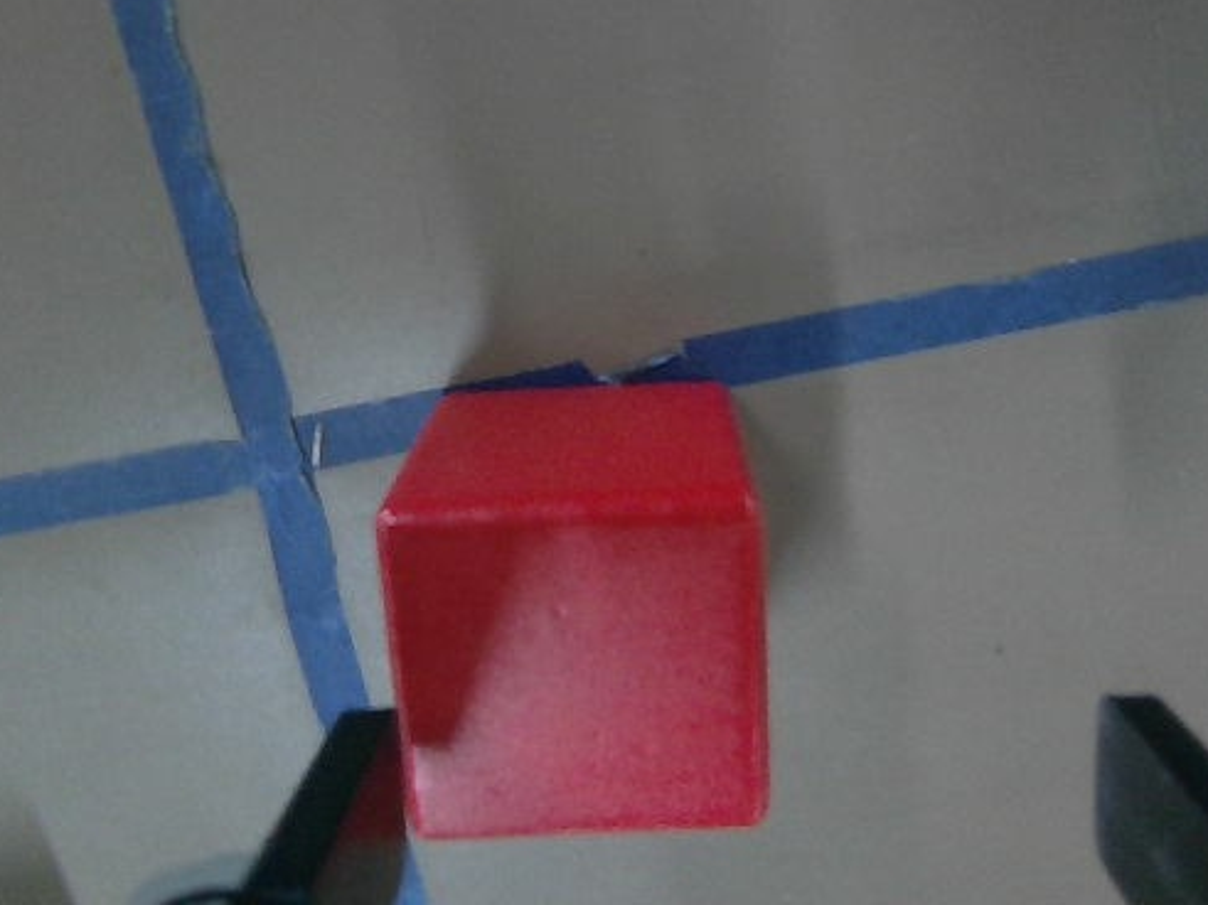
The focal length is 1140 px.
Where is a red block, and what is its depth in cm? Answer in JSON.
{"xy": [581, 623], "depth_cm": 14.8}
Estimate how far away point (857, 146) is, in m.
0.182
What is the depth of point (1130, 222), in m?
0.185
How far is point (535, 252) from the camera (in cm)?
18.6
